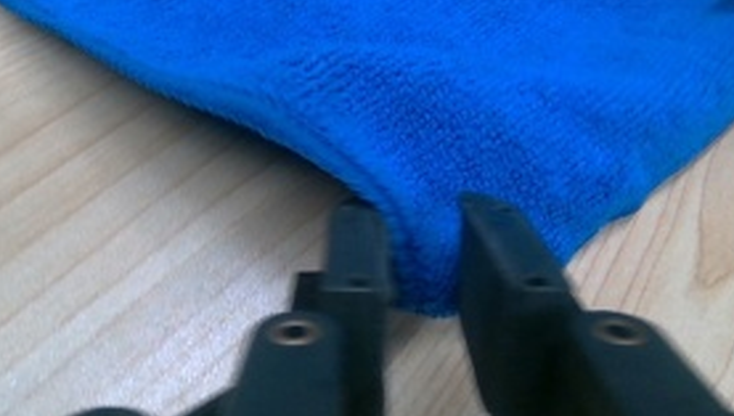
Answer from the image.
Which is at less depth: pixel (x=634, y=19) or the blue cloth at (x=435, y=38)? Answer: Should be the blue cloth at (x=435, y=38).
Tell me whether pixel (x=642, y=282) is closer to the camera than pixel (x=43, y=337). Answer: nope
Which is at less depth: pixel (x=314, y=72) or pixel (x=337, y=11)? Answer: Pixel (x=314, y=72) is in front.
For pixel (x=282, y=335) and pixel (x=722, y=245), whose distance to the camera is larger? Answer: Pixel (x=722, y=245) lies farther out.
